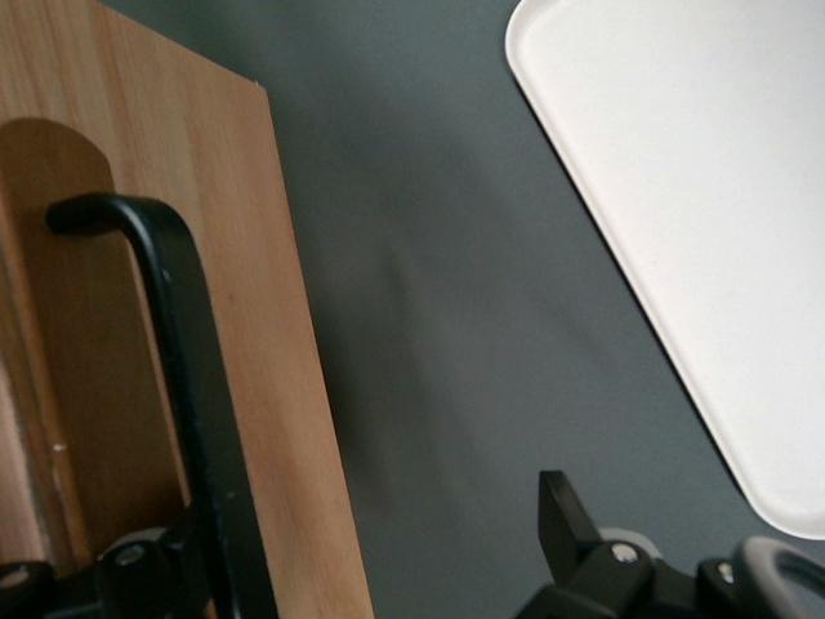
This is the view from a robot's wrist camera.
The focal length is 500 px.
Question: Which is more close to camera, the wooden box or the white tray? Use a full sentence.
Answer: Depth-wise, of the wooden box and the white tray, the nearer is the wooden box.

